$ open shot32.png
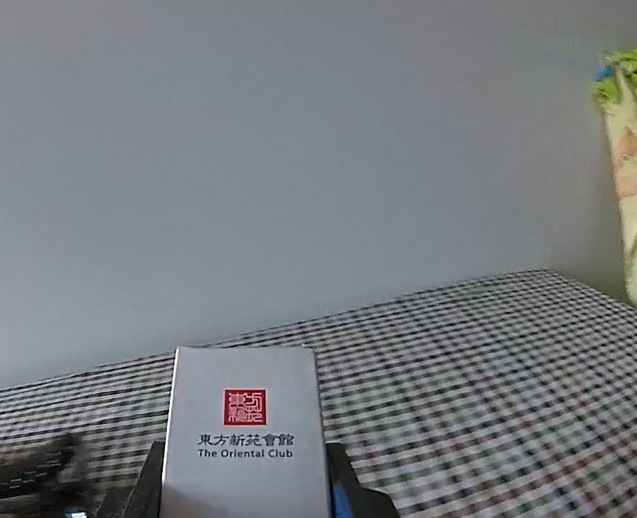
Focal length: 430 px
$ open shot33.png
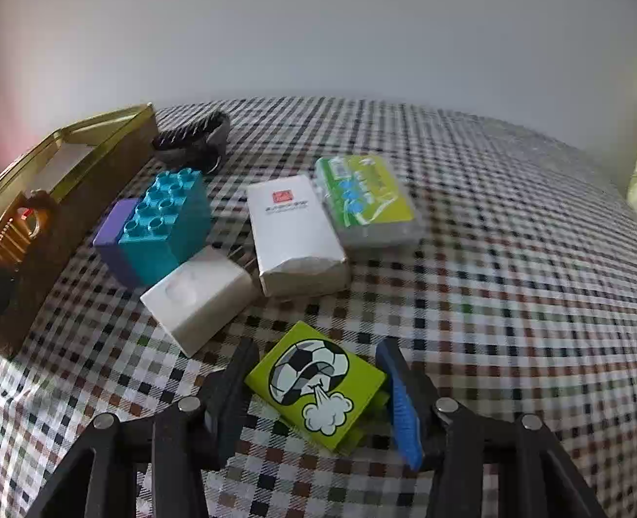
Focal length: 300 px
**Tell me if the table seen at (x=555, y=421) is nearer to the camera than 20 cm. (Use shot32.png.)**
No

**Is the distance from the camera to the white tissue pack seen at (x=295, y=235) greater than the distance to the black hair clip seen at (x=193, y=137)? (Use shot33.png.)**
No

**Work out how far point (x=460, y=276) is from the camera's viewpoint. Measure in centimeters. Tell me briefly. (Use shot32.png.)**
Point (x=460, y=276) is at a depth of 48.5 cm.

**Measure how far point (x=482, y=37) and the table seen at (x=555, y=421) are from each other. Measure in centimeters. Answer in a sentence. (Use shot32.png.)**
The distance separating point (x=482, y=37) and the table seen at (x=555, y=421) is roughly 40.5 cm.

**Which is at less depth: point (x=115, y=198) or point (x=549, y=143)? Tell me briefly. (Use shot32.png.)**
Depth-wise, of point (x=115, y=198) and point (x=549, y=143), the nearer is point (x=115, y=198).

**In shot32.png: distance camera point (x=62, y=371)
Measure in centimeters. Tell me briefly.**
The scene depth at point (x=62, y=371) is 39.1 cm.

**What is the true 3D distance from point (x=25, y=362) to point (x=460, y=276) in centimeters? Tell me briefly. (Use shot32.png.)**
The distance from point (x=25, y=362) to point (x=460, y=276) is 49.8 cm.

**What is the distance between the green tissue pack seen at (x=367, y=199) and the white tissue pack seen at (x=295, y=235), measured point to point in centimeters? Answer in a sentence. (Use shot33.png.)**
The green tissue pack seen at (x=367, y=199) and the white tissue pack seen at (x=295, y=235) sit about 4.9 cm from each other.

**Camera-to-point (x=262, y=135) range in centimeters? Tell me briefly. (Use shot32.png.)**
In camera coordinates, point (x=262, y=135) has a depth of 39.6 cm.

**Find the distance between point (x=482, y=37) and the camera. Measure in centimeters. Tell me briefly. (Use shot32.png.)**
The camera is separated from point (x=482, y=37) by 42.8 cm.

